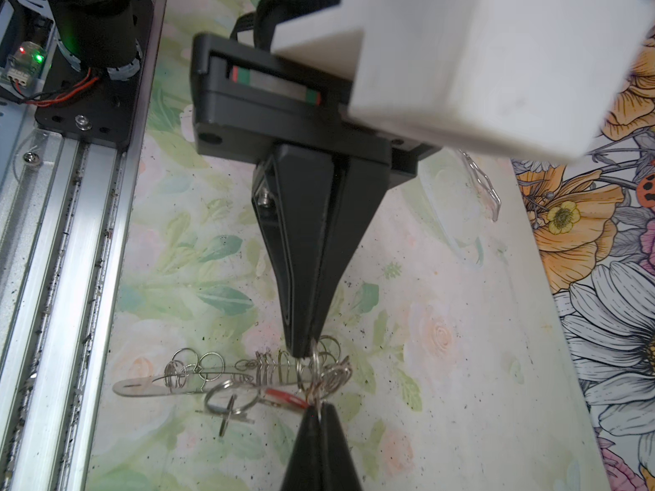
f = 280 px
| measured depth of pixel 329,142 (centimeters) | 10.4 |
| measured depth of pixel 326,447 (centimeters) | 7.1 |
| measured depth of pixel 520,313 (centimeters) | 49.5 |
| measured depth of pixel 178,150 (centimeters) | 30.7 |
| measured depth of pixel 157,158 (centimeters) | 29.4 |
